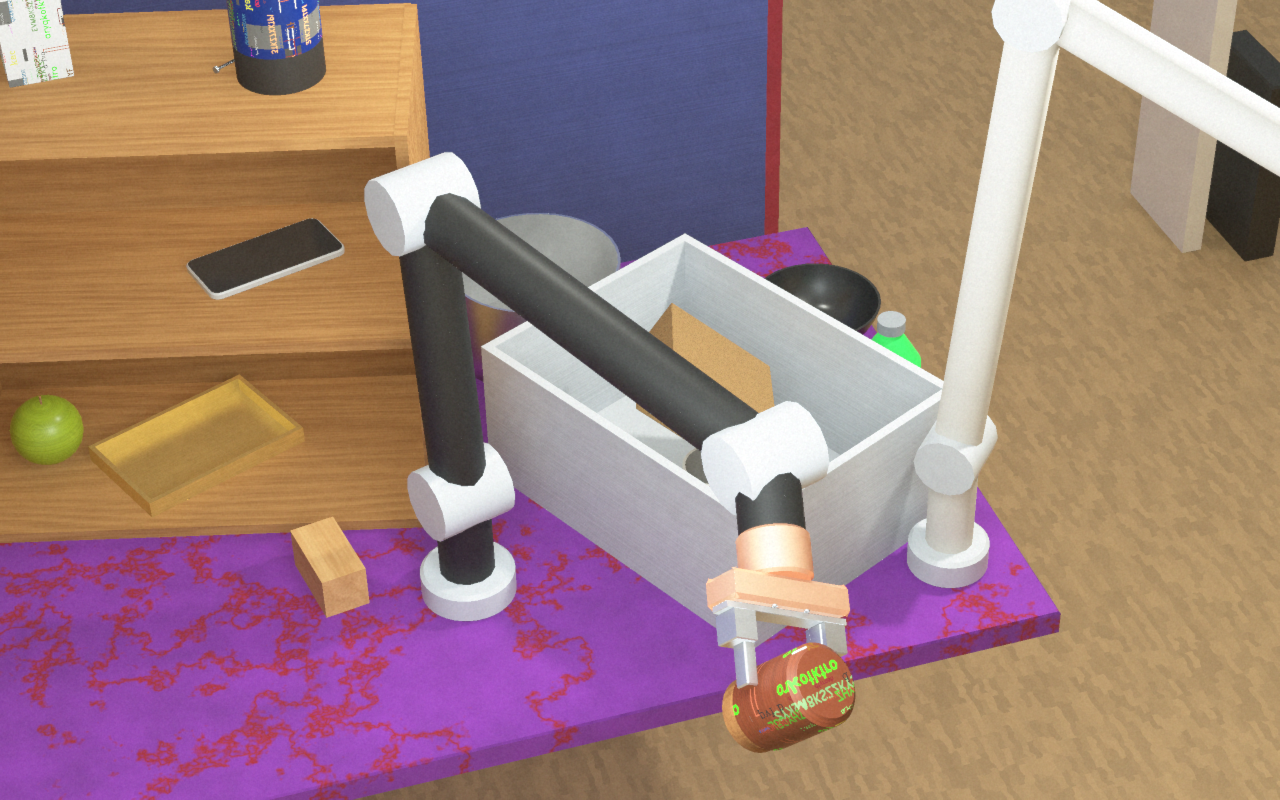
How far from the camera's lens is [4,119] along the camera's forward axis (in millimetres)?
2355

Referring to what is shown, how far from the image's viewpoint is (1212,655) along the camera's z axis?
3.595 metres

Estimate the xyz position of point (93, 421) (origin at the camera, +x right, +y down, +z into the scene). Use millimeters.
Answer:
(-614, 24, 2754)

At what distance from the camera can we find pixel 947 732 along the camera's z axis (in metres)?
3.483

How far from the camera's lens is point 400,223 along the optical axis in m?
2.226

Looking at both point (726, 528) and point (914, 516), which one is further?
point (914, 516)

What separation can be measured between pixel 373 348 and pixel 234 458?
286 mm

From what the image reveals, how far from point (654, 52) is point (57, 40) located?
0.895 m

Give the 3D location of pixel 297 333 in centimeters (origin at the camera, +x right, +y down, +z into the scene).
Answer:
(-34.6, -6.7, 247.6)

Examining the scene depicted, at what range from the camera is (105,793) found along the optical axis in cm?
232.5

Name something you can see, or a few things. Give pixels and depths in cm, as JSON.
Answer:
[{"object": "jar", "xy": [790, 699], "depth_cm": 195.6}, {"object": "tray", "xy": [196, 445], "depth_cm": 271.2}]

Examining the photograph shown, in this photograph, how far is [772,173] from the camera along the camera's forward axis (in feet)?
13.720

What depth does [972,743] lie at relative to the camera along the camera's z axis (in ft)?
11.367

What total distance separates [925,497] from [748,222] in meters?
0.786

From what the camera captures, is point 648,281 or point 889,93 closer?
point 648,281

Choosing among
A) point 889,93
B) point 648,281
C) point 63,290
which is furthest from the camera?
point 889,93

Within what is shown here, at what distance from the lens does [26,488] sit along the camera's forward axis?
2664 millimetres

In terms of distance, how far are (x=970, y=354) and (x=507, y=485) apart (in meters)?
0.475
